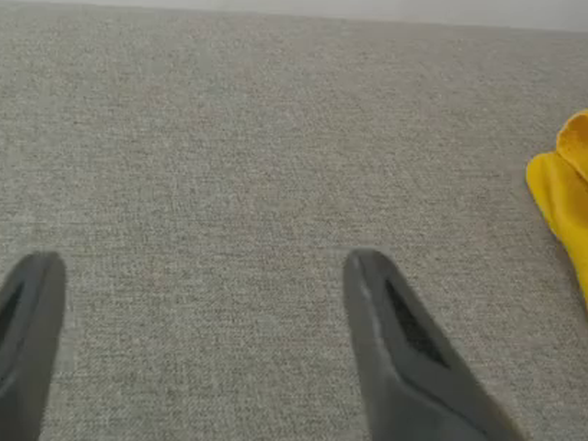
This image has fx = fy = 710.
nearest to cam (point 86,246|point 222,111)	Point 86,246.
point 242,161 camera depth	0.266 meters.
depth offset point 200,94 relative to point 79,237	0.081 meters.
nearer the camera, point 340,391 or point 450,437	Point 450,437.
